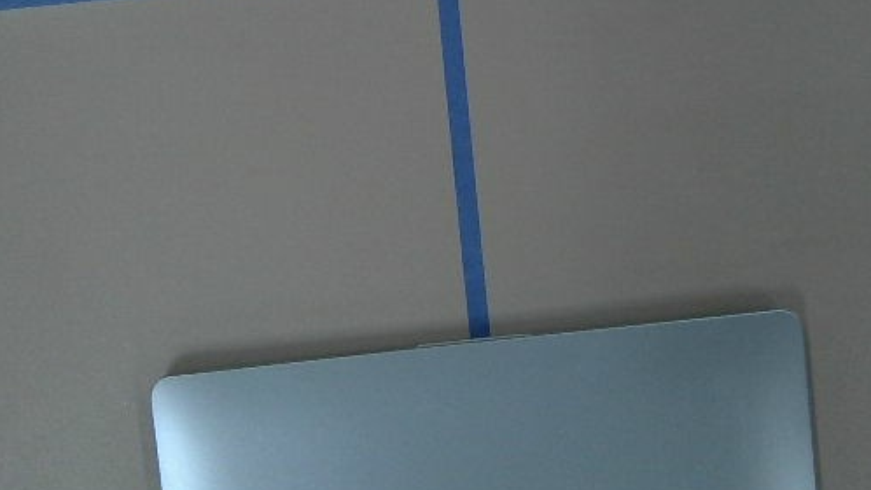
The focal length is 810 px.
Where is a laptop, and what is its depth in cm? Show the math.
Position in the image: (661, 433)
Endpoints: (156, 427), (810, 427)
Span in pixels = 810 - 156 = 654 px
Actual span: about 30.8 cm
Depth = focal length * actual span / span in pixels = 810 * 30.8 / 654 = 38.1 cm
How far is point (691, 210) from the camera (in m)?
0.39
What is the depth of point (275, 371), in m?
0.38
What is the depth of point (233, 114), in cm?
38.8
